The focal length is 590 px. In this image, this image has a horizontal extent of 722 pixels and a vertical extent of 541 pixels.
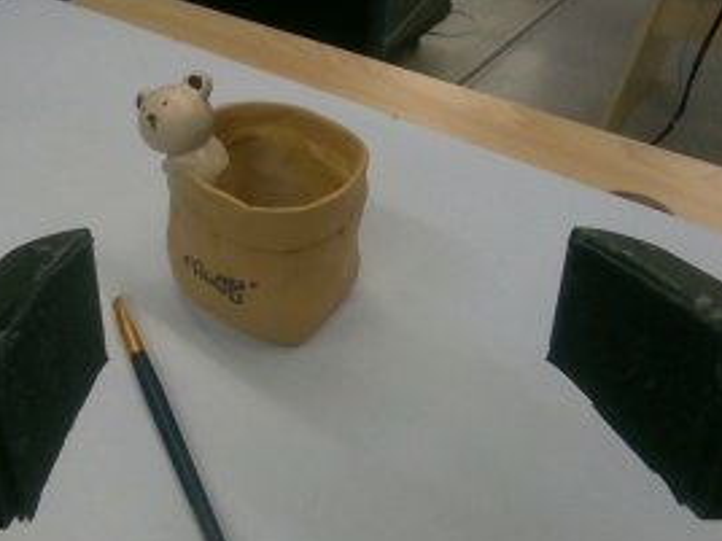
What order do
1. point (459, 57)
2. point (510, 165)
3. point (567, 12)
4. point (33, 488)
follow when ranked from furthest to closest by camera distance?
point (567, 12)
point (459, 57)
point (510, 165)
point (33, 488)

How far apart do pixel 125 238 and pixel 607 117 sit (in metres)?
1.528

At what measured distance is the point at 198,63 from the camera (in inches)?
17.01

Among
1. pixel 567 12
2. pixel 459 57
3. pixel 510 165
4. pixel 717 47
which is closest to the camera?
pixel 510 165

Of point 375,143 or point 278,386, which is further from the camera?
point 375,143

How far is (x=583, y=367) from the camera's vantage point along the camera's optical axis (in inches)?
3.92

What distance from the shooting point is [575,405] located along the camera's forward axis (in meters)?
0.244

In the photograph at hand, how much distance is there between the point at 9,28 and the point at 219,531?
1.529 feet

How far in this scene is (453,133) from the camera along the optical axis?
42.0 centimetres

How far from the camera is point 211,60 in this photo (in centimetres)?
43.6

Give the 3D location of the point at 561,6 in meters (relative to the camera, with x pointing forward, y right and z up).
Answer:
(2.368, 0.761, 1.017)

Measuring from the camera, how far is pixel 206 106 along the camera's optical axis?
20.2 centimetres

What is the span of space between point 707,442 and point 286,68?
445 millimetres

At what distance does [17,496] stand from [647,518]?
0.689 ft

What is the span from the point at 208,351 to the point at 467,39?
2.112 metres

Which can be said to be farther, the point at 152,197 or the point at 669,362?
the point at 152,197

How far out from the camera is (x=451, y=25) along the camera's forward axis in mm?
2210

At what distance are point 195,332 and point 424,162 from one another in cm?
17.7

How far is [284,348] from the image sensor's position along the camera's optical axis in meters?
0.252

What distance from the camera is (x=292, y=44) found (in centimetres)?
50.3

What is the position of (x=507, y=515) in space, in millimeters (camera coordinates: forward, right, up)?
(209, 50, -85)

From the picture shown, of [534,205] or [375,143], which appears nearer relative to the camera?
[534,205]

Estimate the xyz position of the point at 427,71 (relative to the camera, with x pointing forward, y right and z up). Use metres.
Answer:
(1.934, 0.206, 0.643)
